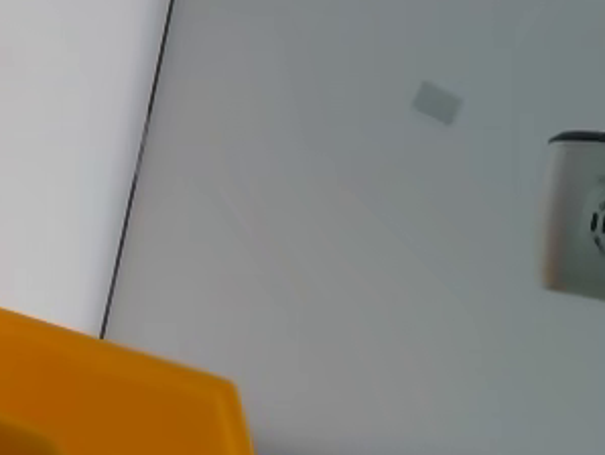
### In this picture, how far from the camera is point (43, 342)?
21.1 inches

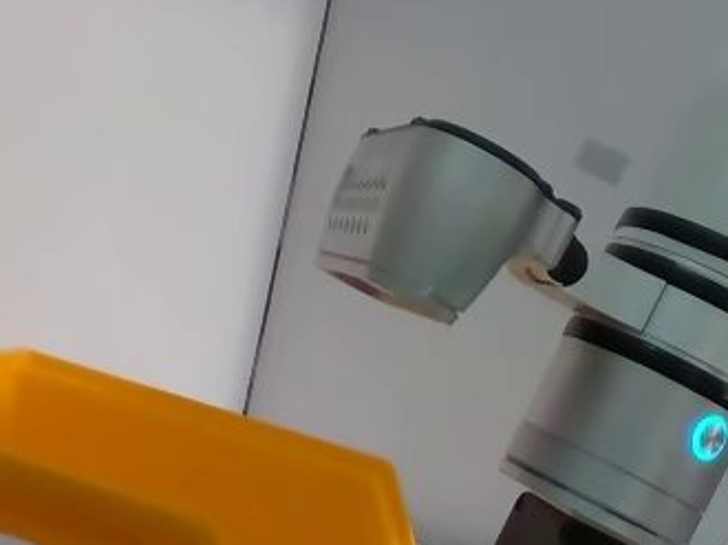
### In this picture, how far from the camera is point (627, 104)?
31.1 inches

